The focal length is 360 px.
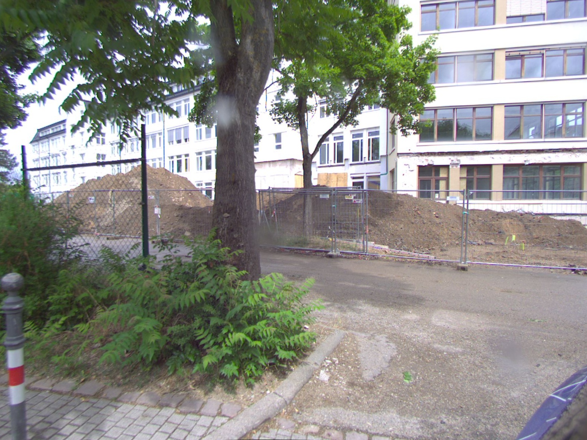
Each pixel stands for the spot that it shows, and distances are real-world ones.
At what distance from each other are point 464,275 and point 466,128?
93.1ft

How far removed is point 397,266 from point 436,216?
24.7ft

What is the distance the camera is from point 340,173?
37.3 metres

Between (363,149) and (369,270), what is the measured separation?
28.1 meters

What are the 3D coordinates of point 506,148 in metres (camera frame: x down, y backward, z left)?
(-4.98, -27.21, -15.24)

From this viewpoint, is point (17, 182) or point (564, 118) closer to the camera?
point (17, 182)

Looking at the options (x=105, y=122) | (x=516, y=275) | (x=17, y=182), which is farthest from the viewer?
(x=516, y=275)

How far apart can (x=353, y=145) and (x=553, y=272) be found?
36043 mm

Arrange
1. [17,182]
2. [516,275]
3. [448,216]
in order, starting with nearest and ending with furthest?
[17,182]
[516,275]
[448,216]

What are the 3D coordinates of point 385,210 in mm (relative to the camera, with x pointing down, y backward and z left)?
(-386, -15929, -3932)

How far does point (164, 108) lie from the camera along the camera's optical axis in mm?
2953

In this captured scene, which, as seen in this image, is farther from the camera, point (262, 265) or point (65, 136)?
point (65, 136)

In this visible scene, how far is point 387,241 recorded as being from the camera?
46.6 ft

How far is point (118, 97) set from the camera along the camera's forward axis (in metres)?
2.49

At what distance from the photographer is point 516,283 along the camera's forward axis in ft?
26.3

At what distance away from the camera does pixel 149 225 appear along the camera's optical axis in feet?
12.9

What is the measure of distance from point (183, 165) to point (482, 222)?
43.4 meters

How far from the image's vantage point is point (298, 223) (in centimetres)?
1595

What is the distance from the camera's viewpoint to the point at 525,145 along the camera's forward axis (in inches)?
1064

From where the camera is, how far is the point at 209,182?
49.0m

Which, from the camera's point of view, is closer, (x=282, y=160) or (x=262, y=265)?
(x=262, y=265)

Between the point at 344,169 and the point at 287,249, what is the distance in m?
26.0

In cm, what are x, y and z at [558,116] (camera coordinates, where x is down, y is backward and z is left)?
(-809, -3090, -2135)
